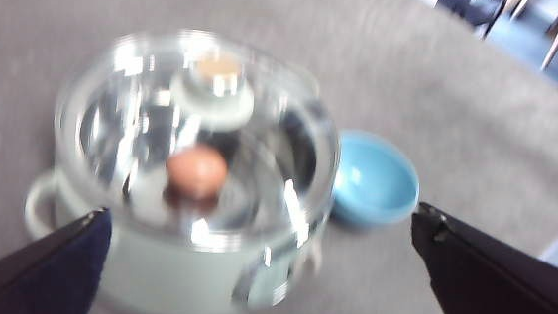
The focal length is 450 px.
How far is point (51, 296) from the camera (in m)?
0.10
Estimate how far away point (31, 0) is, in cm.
68.8
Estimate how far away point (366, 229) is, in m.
0.52
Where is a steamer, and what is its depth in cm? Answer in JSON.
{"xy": [188, 277], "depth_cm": 33.1}
